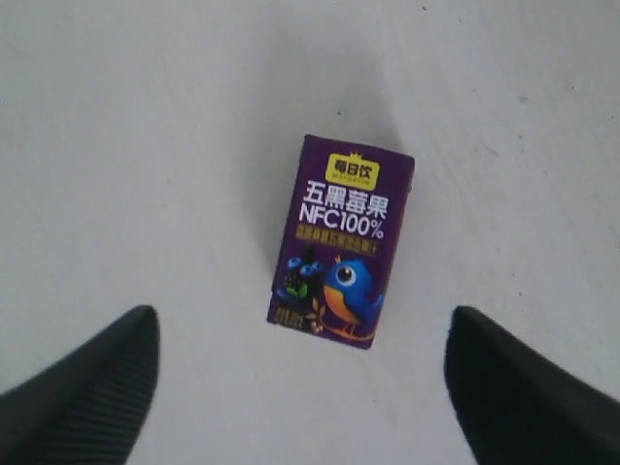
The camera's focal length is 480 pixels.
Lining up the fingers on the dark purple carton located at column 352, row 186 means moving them 2.1 cm to the right and 0.8 cm up.
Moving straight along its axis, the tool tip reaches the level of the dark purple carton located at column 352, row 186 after 10.2 cm.
